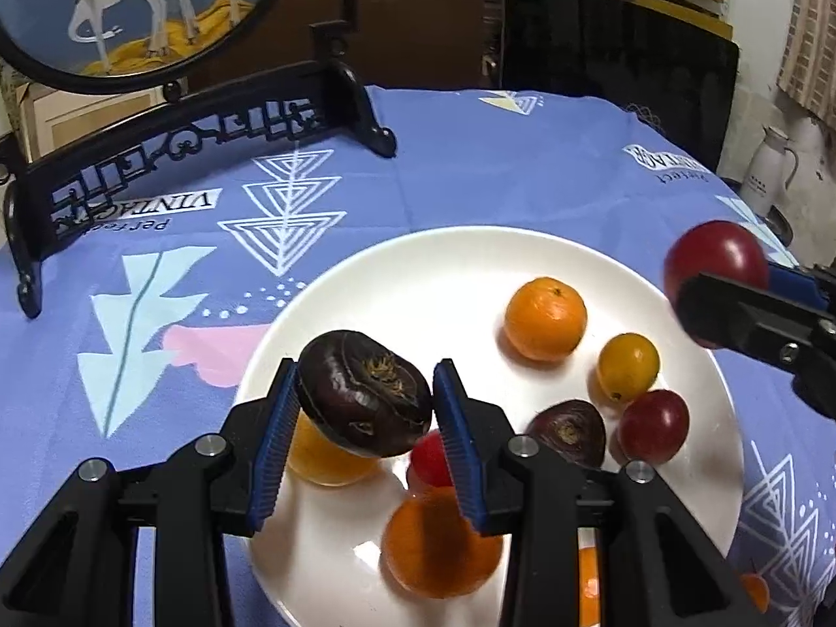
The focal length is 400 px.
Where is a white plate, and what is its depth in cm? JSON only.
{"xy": [437, 260], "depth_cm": 24.3}
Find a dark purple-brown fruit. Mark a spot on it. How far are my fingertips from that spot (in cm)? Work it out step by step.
Where the fingertips would meet: pixel (365, 375), depth ≈ 13.1 cm
Dark purple-brown fruit: pixel (365, 394), depth ≈ 10.2 cm
Forward = object depth − fingertip depth = 10.2 − 13.1 = -2.9 cm
Right of the fingertips ≈ 0.0 cm
Down from the fingertips ≈ -0.2 cm
Total distance = √(forward² + right² + down²) = √((-2.9)² + 0.0² + (-0.2)²) = 2.9 cm
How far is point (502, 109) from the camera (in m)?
0.495
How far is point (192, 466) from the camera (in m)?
0.070
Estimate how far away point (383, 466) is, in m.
0.169
